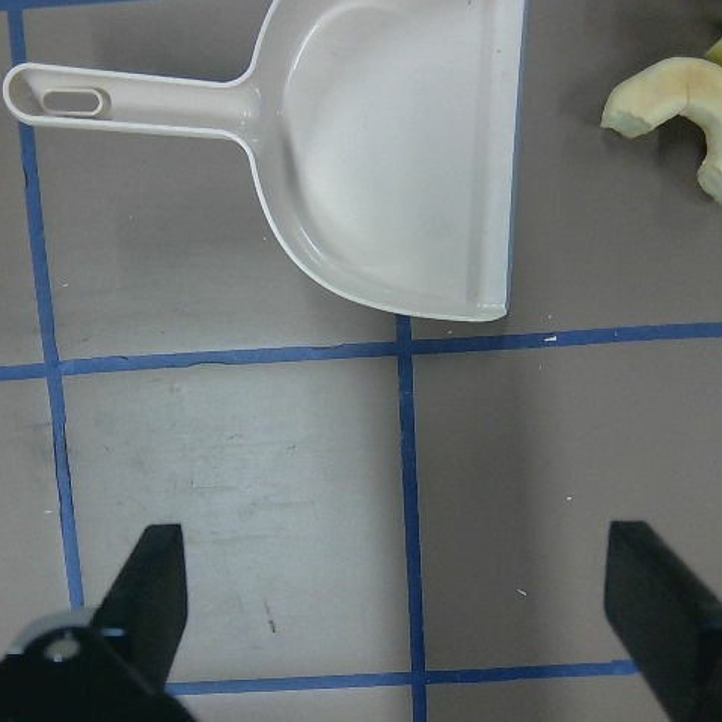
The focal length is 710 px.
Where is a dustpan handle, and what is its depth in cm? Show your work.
Location: (47, 95)
Endpoints: (3, 92), (257, 110)
Size in the image = sqrt((257 - 3)**2 + (110 - 92)**2) = 255 px
Real size ~ 13.5 cm
Depth = focal length * real size / size in the image = 710 * 13.5 / 255 = 37.6 cm
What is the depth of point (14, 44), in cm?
45.3
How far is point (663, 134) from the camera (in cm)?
45.5
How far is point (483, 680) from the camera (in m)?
0.501
